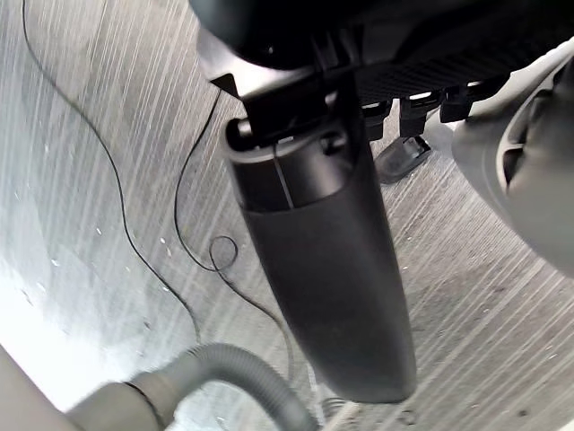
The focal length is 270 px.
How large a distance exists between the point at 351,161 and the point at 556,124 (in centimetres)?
13.9

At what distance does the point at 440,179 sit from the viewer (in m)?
0.61

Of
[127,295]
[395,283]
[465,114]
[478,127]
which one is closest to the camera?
[395,283]

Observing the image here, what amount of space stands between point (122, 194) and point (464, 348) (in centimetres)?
101.7

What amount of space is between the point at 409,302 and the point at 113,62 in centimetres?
97.3

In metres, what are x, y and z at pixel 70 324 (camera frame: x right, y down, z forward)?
(-0.838, 0.395, 1.010)

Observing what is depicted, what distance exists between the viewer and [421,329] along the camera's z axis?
67.8 centimetres

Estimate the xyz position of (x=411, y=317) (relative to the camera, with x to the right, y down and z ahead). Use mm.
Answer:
(295, 245, 677)

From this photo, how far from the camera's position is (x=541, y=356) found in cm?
64.5

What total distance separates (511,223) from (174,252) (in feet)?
2.65

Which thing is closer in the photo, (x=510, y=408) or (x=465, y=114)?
(x=465, y=114)

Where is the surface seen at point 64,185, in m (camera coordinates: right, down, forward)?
(-0.726, -0.108, 0.852)

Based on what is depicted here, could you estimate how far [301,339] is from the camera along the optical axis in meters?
0.07

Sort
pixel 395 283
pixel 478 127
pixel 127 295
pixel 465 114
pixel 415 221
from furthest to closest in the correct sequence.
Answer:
pixel 127 295 > pixel 415 221 > pixel 478 127 > pixel 465 114 > pixel 395 283

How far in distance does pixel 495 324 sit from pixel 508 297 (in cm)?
7.4

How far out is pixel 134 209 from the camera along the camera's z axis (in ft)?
2.63

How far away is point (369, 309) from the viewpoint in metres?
0.06

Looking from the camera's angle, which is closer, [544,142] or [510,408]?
[544,142]

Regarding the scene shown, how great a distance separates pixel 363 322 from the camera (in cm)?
6.1

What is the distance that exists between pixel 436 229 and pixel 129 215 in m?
0.85

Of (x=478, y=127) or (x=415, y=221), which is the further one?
(x=415, y=221)

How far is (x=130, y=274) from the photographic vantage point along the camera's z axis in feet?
2.88

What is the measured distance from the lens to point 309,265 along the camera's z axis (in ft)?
0.18
